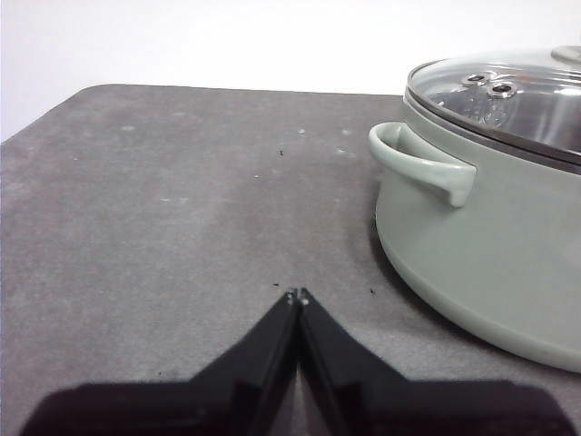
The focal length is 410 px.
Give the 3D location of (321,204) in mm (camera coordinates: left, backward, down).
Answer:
(-25, -418, -14)

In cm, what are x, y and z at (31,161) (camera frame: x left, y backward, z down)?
(30.7, -47.8, -6.6)

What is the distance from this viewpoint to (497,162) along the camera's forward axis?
0.683ft

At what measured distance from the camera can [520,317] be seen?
0.751 ft

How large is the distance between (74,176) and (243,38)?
0.40 meters

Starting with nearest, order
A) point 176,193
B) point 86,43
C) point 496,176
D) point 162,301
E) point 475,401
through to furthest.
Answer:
point 475,401
point 496,176
point 162,301
point 176,193
point 86,43

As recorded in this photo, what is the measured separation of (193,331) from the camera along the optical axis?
27.4cm

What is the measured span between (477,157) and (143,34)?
66.3cm

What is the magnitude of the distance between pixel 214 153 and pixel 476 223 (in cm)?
36.0

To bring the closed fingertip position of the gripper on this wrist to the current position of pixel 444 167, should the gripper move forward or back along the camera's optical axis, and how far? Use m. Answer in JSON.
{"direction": "forward", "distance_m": 0.087}

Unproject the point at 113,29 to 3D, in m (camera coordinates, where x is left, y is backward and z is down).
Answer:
(0.308, -0.695, -0.318)

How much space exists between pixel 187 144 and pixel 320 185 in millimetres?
195

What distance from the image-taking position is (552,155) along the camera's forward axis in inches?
7.55

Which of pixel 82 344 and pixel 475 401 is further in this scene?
pixel 82 344

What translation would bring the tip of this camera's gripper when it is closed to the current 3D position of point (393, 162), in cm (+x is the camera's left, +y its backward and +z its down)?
(-5.4, -9.8, -5.9)

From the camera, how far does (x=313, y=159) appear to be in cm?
51.0

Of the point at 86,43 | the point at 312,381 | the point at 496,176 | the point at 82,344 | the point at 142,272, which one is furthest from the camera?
the point at 86,43

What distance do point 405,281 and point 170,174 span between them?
0.29m

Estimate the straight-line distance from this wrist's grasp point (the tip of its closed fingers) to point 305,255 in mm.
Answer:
214

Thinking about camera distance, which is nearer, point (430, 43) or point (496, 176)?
point (496, 176)

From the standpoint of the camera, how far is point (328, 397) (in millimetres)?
78

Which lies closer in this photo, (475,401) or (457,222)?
(475,401)

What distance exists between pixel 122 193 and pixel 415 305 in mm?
304

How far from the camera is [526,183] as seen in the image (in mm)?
201

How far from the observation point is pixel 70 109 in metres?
0.64

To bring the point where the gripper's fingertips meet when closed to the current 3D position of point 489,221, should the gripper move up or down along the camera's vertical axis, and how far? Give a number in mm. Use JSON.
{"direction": "up", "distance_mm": 26}

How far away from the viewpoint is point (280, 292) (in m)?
0.31
